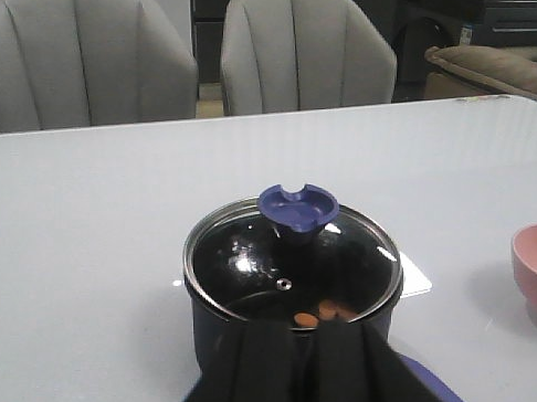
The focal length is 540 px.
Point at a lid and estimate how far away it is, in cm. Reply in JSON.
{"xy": [287, 246], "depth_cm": 40.7}
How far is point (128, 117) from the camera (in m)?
1.337
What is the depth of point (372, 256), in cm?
42.9
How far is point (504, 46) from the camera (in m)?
2.051
